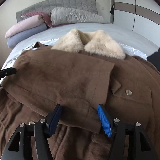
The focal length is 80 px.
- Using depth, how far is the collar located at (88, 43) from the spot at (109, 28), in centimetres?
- About 73.5 centimetres.
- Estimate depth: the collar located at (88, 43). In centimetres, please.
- About 23.3 centimetres.
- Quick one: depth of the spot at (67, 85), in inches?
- About 5.3 inches.
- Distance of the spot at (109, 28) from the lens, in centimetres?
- About 68.4 centimetres.
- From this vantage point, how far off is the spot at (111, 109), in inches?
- About 4.3 inches.
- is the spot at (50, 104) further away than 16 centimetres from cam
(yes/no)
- No.
